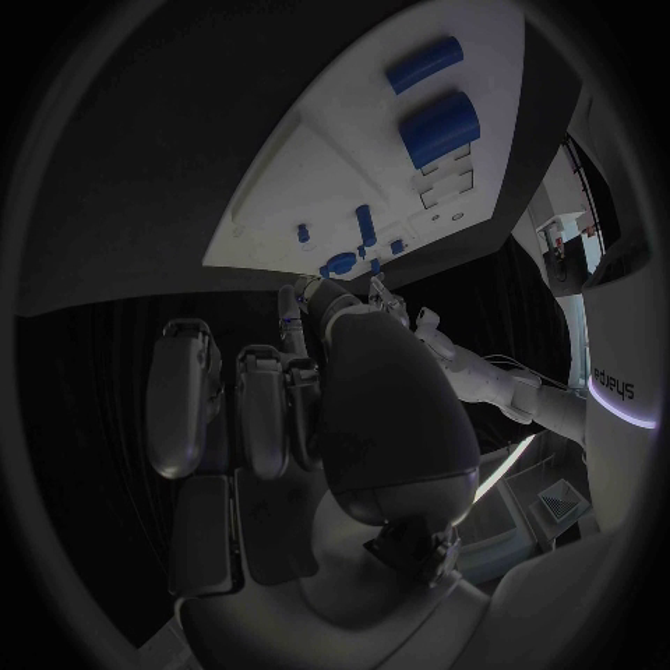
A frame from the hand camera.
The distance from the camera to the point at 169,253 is 18.4cm.
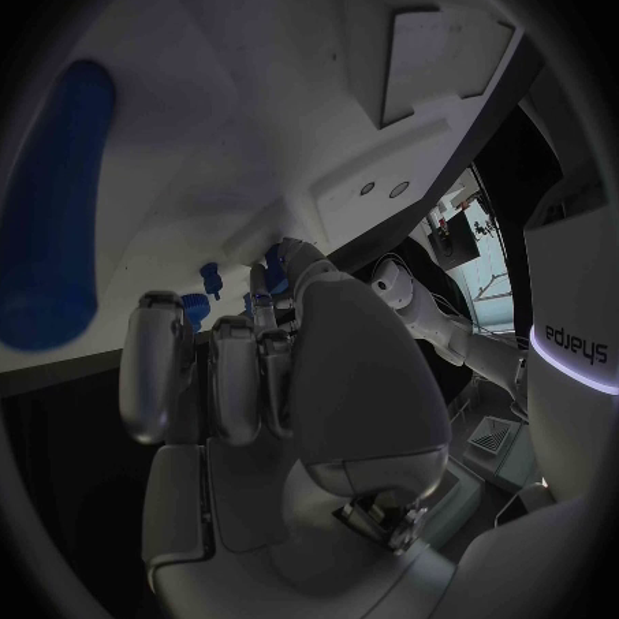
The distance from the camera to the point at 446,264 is 138.0cm.
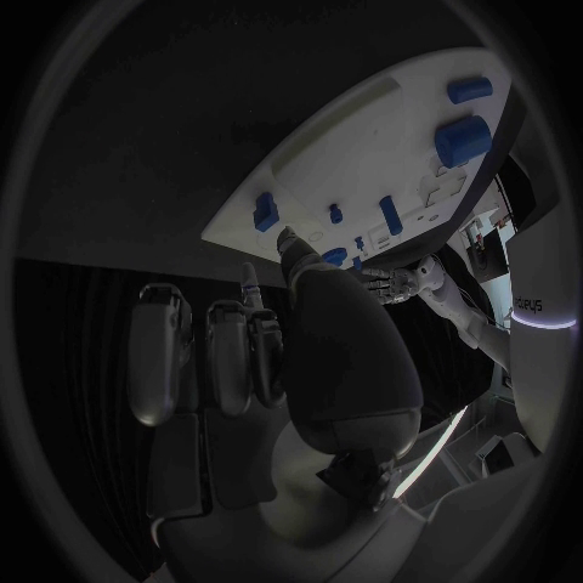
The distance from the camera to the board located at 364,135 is 9.4cm.
